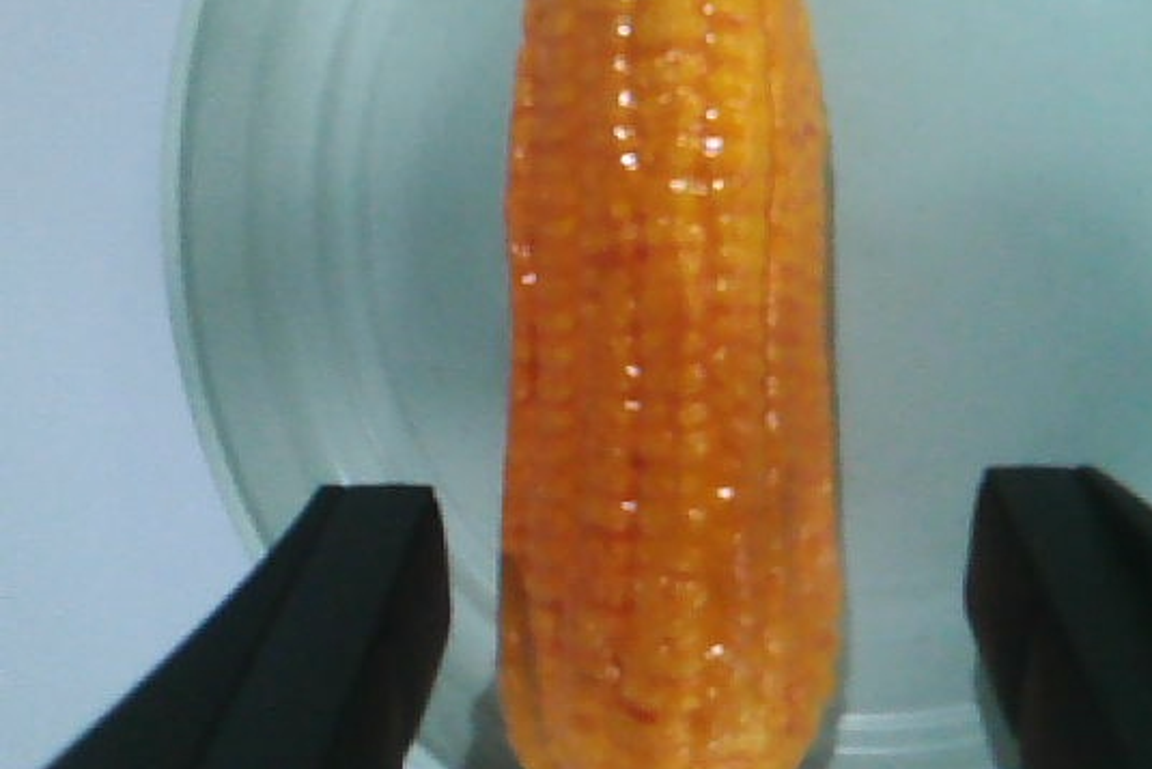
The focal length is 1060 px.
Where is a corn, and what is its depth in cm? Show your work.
Pixel: (672, 571)
Edge pixels: (513, 303), (827, 303)
Size in the image = 827 − 513 = 314 px
True size ≈ 4.0 cm
Distance from the camera = focal length × true size / size in the image = 1060 × 4.0 / 314 = 13.5 cm
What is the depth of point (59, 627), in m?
0.201
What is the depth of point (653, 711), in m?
0.124
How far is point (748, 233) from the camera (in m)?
0.127
